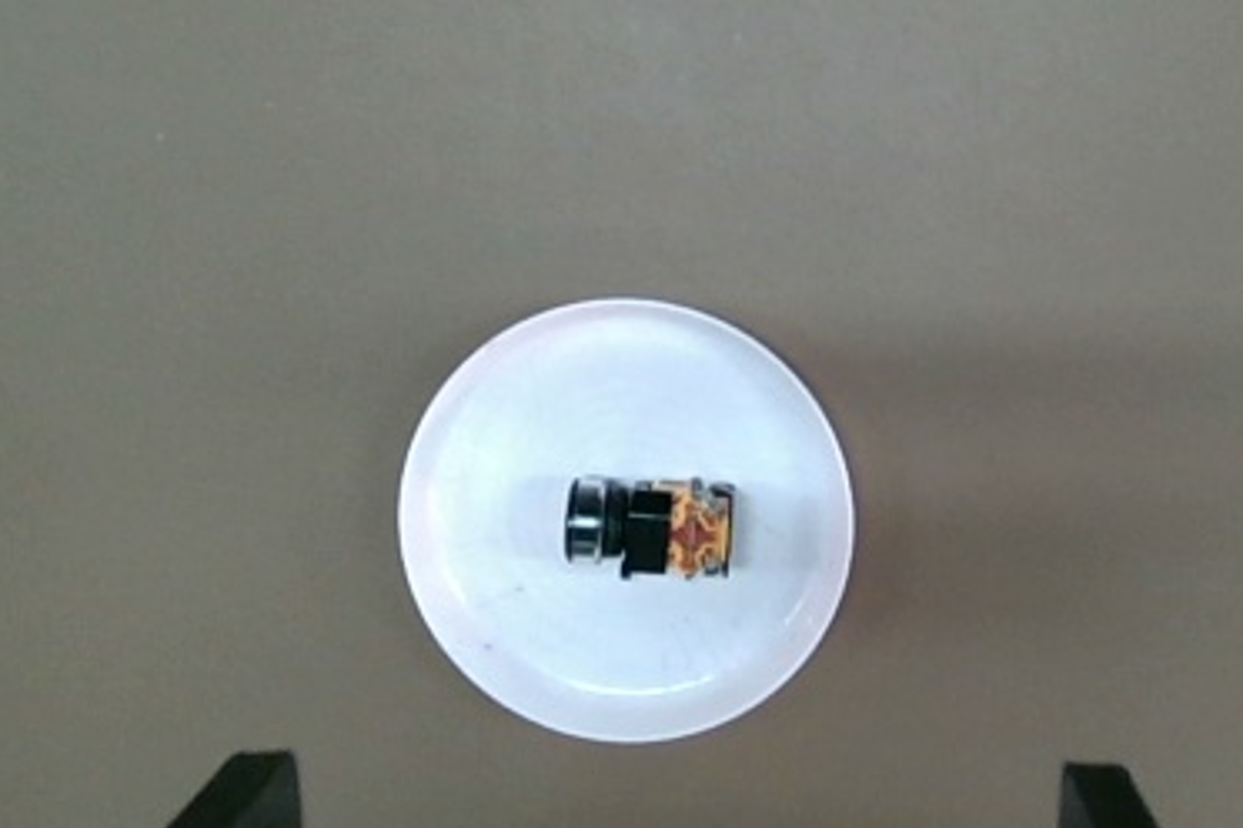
Would you mind estimating how wide the round white plate near (629, 388) is (centimetres)? Round it. Edge to edge, the round white plate near (629, 388) spans 19 centimeters.
